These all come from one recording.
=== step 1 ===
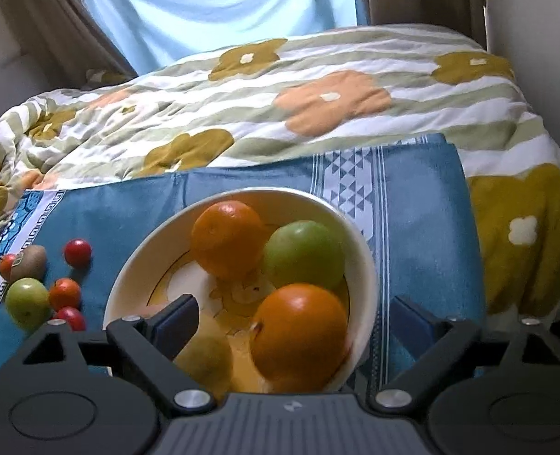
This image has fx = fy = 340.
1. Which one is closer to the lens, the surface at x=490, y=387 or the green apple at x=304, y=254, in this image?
The surface at x=490, y=387.
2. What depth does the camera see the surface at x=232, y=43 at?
57.2 inches.
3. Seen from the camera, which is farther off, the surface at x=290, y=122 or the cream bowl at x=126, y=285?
The surface at x=290, y=122.
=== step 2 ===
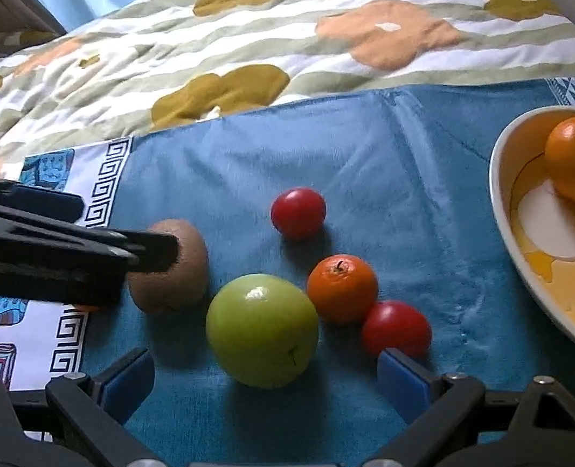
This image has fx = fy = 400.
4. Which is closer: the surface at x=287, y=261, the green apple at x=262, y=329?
The green apple at x=262, y=329.
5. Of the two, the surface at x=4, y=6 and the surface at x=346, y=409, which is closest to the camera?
The surface at x=346, y=409.
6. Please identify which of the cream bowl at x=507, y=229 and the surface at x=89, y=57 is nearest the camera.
The cream bowl at x=507, y=229.
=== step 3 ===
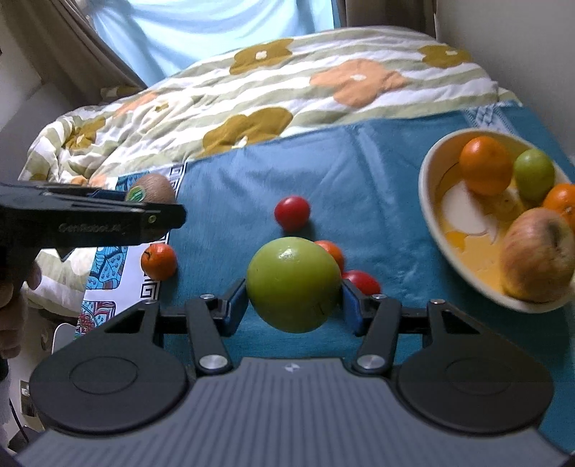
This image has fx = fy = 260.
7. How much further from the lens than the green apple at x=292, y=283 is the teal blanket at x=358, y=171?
6.2 inches.
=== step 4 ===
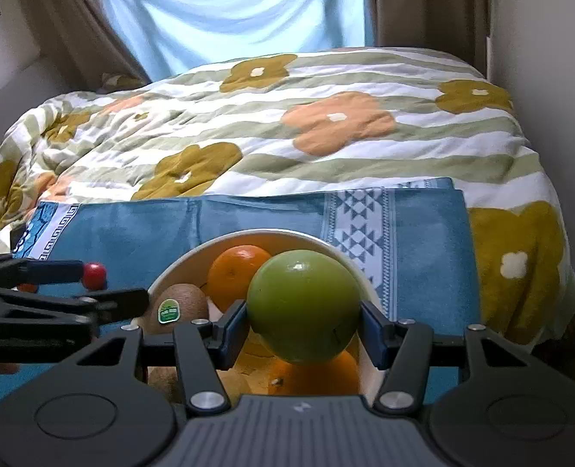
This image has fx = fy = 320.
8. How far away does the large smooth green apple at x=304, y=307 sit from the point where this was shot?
4.6 inches.
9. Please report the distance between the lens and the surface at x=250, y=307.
5.1 inches.
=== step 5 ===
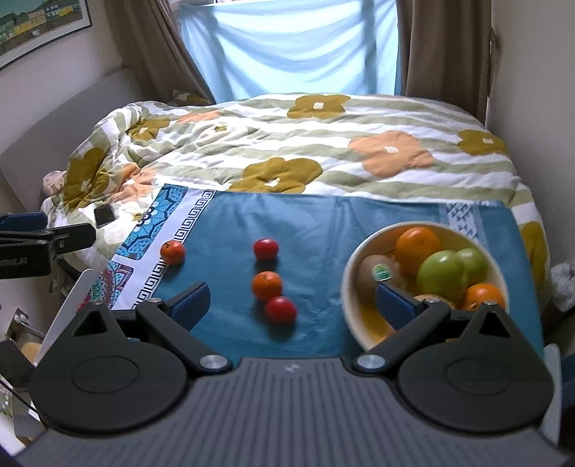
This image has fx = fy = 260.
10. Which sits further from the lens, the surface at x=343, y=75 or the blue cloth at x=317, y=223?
The surface at x=343, y=75.
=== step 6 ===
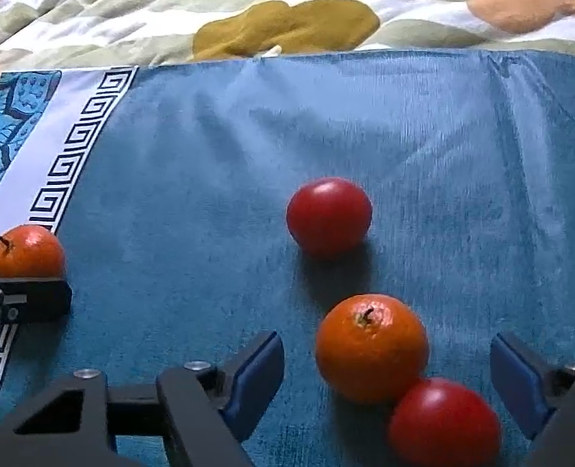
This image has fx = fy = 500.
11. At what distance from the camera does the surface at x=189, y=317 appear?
8.1 inches.
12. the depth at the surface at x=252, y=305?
8.0 inches.
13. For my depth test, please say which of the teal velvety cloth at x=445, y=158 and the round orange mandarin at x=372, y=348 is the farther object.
The teal velvety cloth.
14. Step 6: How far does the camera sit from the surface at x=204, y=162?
10.0 inches.
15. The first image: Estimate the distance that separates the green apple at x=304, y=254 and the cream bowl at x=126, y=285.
6.0 inches.
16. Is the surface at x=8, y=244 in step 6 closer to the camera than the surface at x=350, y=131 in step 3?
Yep.
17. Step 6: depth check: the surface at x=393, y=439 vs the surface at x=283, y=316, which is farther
The surface at x=283, y=316.
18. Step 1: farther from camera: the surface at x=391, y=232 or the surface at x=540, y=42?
The surface at x=540, y=42.
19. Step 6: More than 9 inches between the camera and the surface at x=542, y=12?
Yep.
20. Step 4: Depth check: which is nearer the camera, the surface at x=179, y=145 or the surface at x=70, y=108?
The surface at x=179, y=145.
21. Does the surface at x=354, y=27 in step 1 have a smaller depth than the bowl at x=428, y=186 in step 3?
Nope.
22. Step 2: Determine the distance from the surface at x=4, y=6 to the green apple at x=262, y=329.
67.8 inches.
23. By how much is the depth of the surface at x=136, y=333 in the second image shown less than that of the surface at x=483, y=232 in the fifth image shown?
3.9 inches.
